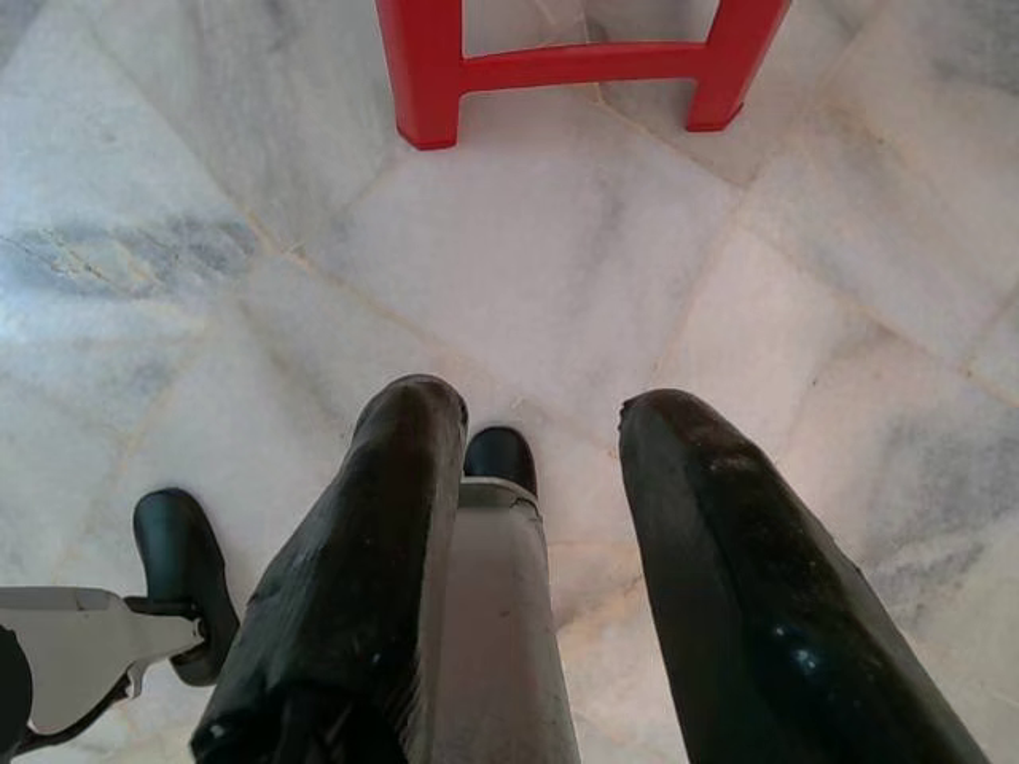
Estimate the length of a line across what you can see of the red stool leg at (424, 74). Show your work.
Physical size ≈ 6.1 cm
Opposite edges: (391, 75), (461, 73)
Apparent size = √((461 - 391)² + (75 - 73)²) = 70 px
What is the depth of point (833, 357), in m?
0.645
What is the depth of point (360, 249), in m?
0.650
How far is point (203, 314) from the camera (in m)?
0.653
